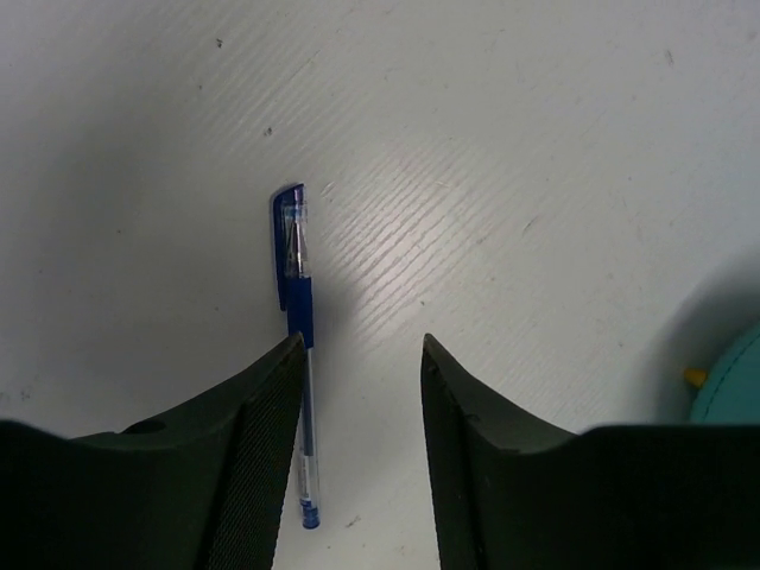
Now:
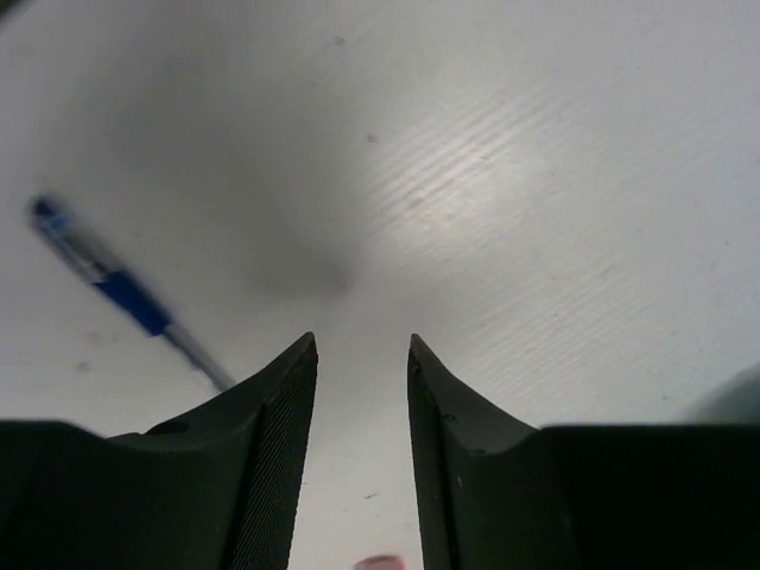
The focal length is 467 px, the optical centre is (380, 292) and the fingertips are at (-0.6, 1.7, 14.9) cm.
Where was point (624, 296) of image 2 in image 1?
[552, 246]
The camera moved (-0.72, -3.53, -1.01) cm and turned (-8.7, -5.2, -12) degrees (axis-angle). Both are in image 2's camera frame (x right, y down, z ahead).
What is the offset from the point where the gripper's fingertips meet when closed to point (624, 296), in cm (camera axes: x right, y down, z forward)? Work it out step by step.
In image 1: (552, 246)
Lens distortion: small
With the camera's turn undone = (552, 246) rotated by (8.7, 5.2, 12) degrees = (620, 214)
Shift in y = 214 - 296 = -82 px
Pixels from centre = 214 - 292 = -78 px
Depth = (focal length × move down - pixels from centre × move ahead) / shift = (467 × (-3.53) - (-78) × (-1.01)) / (-82) = (-1648.51 - 78.78) / (-82) = -1727.29 / (-82) = 21.1 cm
Right of the camera = (x - centre x) × depth / focal length = (624 - 380) × 21.1 / 467 = 11.0 cm
Down from the camera = (y - centre y) × depth / focal length = (296 - 292) × 21.1 / 467 = 0.2 cm
Offset = (right, down, depth) - fingertips = (11.0, 0.2, 21.1) - (-0.6, 1.7, 14.9) = (11.6, -1.5, 6.2) cm
Is that point where the fingertips would close? no
